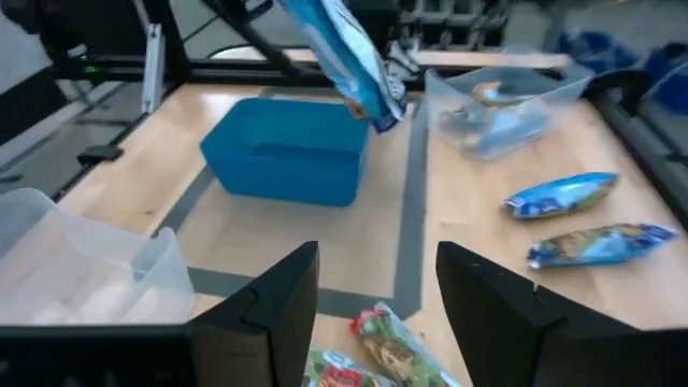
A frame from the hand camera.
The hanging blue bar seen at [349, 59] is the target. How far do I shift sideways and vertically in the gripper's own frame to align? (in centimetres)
left: 0.8 centimetres, then up: 6.0 centimetres
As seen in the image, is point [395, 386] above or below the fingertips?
below
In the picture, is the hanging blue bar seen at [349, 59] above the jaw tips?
yes
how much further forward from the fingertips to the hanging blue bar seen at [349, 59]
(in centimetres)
around 23.4 centimetres
